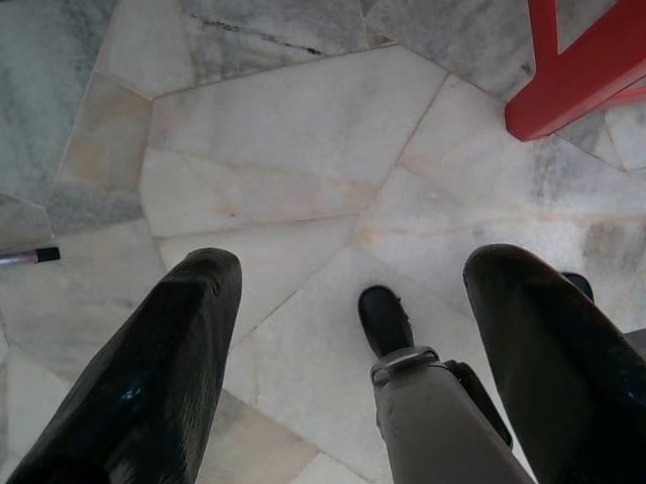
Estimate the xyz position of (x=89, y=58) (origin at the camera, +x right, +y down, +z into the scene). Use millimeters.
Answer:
(-399, -298, 678)

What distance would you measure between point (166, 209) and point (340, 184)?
293mm

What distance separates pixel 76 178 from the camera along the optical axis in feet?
2.25

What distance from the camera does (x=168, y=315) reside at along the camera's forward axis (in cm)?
6.6

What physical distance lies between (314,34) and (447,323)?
1.660 feet

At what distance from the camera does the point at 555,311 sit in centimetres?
6.9

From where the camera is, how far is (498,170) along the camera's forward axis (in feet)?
2.10

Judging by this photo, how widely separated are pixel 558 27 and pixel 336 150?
388mm

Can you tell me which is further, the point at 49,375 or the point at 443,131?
the point at 49,375

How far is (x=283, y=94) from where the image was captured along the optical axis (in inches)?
25.88

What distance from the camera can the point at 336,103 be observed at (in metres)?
0.65

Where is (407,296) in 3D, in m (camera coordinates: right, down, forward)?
(0.126, 0.095, 0.653)

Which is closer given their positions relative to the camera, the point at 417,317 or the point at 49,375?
the point at 417,317

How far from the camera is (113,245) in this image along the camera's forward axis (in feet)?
2.25

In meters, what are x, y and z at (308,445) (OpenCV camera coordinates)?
(-0.033, 0.341, 0.666)

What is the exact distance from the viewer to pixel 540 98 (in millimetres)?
546

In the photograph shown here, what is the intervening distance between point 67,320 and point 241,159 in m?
0.41

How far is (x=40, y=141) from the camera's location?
2.262ft

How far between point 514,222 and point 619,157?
187 millimetres

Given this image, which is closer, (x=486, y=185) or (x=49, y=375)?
(x=486, y=185)
